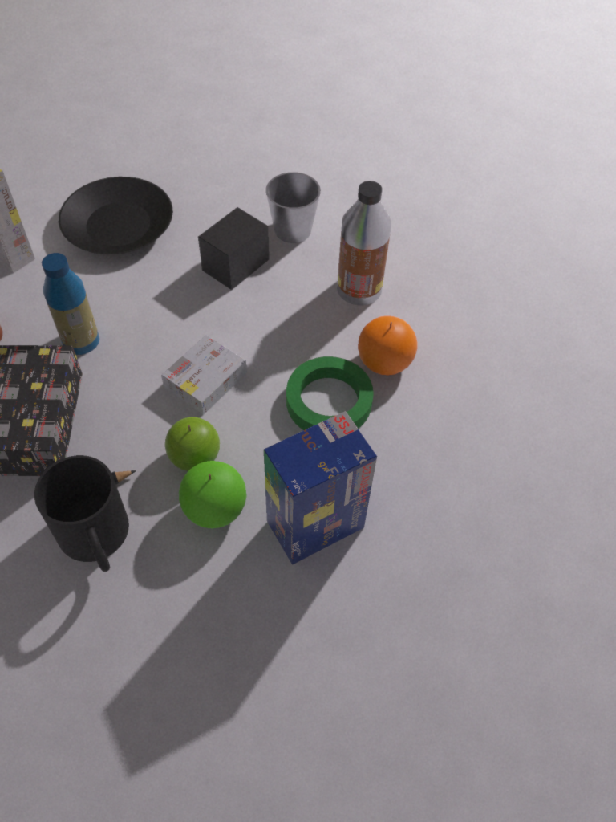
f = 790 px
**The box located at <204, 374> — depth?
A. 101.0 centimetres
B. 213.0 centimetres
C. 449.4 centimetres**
A.

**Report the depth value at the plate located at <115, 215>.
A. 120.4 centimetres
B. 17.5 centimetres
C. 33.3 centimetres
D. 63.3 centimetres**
A.

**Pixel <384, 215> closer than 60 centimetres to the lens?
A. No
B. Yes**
A.

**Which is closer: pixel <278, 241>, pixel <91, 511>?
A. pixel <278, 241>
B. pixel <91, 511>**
B.

